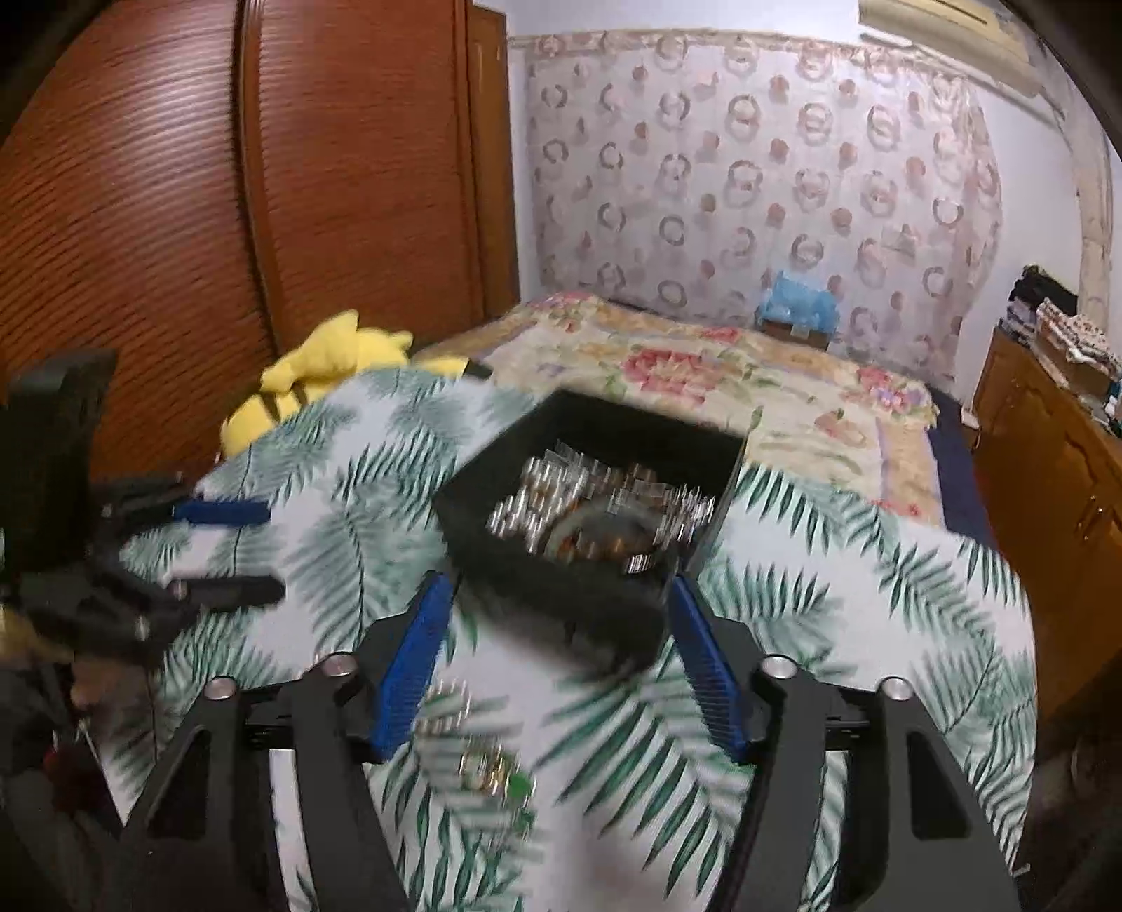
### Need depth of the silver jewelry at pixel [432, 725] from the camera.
Estimated at 0.169 metres.

